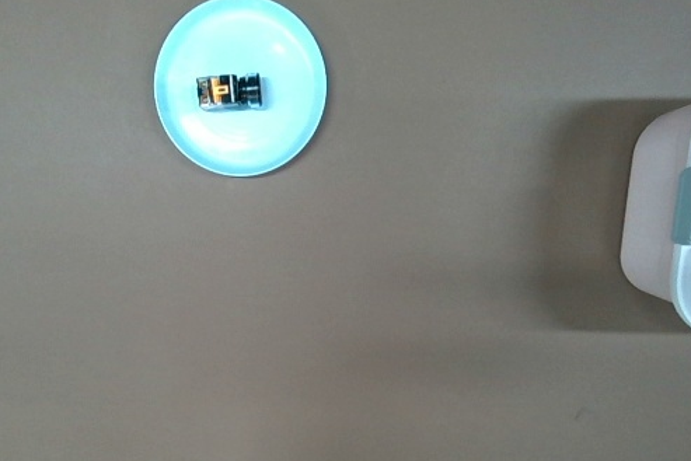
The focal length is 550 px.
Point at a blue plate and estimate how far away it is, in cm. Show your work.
Pixel: (234, 34)
Edge pixels: (154, 85), (325, 85)
Size in the image = 325 - 154 = 171 px
True size ~ 18.5 cm
Depth = focal length * true size / size in the image = 550 * 18.5 / 171 = 59.5 cm
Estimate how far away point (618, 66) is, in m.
0.575
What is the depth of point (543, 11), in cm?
56.9
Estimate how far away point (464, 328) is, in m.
0.637
